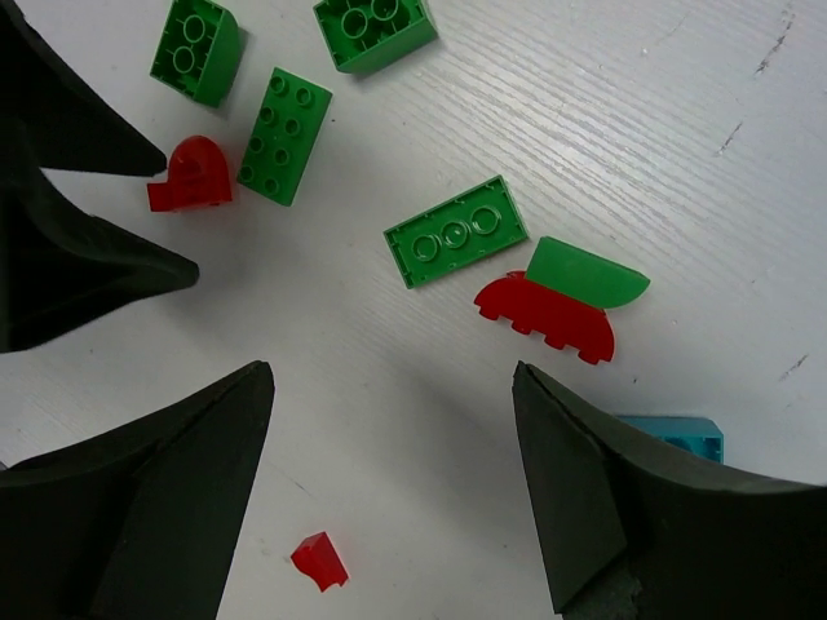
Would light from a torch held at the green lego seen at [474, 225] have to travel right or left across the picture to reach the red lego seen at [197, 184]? left
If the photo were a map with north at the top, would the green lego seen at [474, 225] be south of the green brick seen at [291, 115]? yes
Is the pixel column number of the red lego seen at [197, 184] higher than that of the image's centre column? no
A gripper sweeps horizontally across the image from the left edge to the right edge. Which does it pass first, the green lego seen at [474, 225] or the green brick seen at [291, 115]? the green brick
